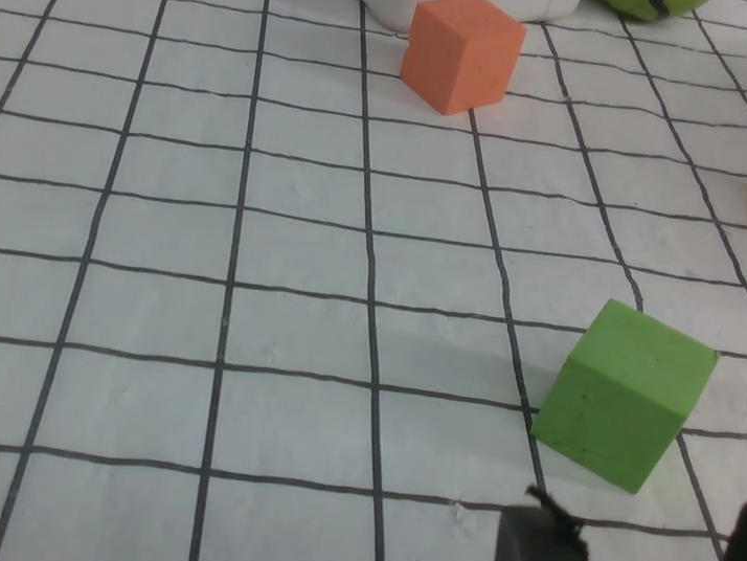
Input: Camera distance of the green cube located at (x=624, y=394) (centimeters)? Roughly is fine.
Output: approximately 27 cm
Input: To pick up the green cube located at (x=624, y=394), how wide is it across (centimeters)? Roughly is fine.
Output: approximately 4 cm
